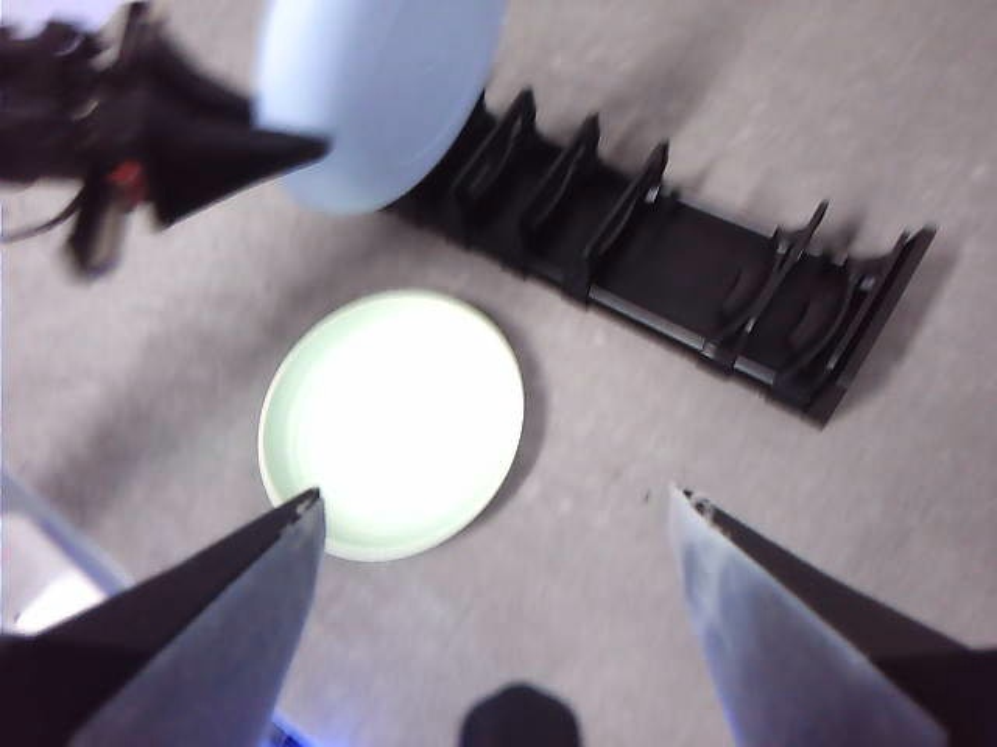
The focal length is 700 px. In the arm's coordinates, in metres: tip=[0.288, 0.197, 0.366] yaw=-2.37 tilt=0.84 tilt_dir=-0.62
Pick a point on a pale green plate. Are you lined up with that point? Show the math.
Pale green plate: at (393, 408)
Where the gripper would land, going straight down: (605, 649)
Gap right in the image: about -0.152 m
Gap up in the image: about 0.170 m
Image right, in the arm's axes = (cos(yaw), sin(yaw)) = (cos(-2.37), sin(-2.37)) = (-0.717, -0.697)
Image up, in the arm's axes = (-sin(yaw), cos(yaw)) = (0.697, -0.717)
Move = gap right * image right + gap up * image up = -0.152 * (-0.717, -0.697) + 0.170 * (0.697, -0.717) = (0.227, -0.016) m
New position = tip + move = (0.288, 0.197) + (0.227, -0.016) = (0.515, 0.181) m
Distance to move = sqrt(0.227^2 + (-0.016)^2) = 0.228 m
Lined up (within 0.02 m)? 0.228 >= 0.02, so no
